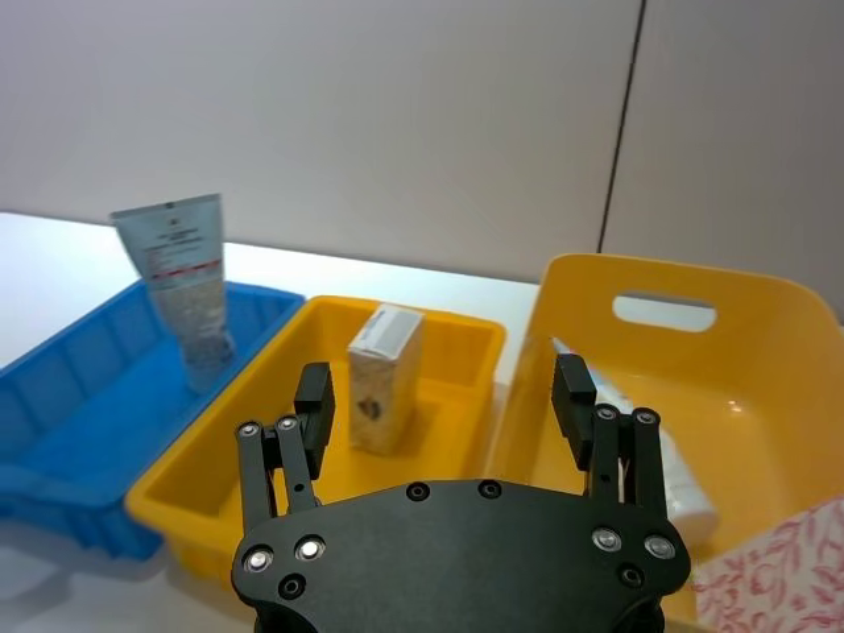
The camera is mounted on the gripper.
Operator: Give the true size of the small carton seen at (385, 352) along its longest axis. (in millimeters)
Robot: 113 millimeters
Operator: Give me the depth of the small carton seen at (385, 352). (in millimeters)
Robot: 346 millimeters
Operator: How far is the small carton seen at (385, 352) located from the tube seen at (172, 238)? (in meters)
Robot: 0.17 meters
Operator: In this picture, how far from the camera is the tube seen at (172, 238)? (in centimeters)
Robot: 36 centimeters
